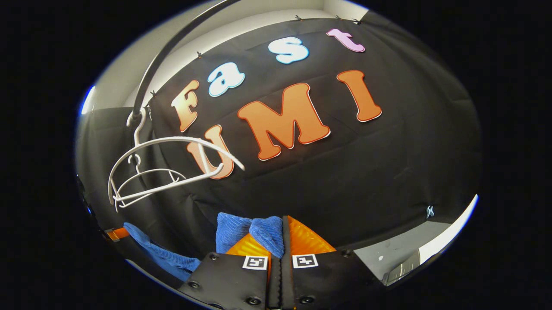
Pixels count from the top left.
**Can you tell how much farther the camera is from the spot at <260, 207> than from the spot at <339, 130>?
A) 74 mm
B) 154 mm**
B)

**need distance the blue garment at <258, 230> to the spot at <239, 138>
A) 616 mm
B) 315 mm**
A)

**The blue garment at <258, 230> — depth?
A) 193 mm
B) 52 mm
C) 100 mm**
C)

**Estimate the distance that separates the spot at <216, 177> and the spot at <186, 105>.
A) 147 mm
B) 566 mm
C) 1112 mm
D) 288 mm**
B)

